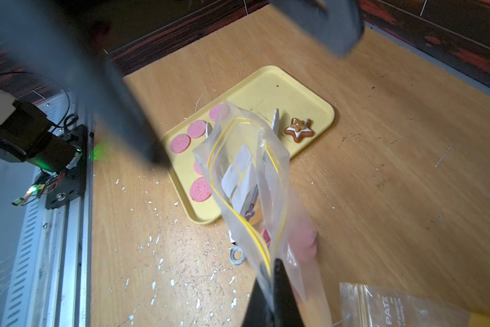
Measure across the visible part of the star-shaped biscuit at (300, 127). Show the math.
True size ≈ 4.8 cm
Edge pixels: (286, 134), (310, 123)
Apparent size = √((310 − 286)² + (134 − 123)²) = 26 px
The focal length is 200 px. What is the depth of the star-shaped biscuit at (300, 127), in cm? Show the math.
Depth = focal length × true size ÷ apparent size = 200 × 4.8 ÷ 26 = 36.9 cm
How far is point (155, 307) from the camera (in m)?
0.27
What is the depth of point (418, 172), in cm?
29.0
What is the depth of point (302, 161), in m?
0.34
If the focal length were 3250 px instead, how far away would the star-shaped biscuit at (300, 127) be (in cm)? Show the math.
Depth = focal length × true size ÷ apparent size = 3250 × 4.8 ÷ 26 = 600.0 cm
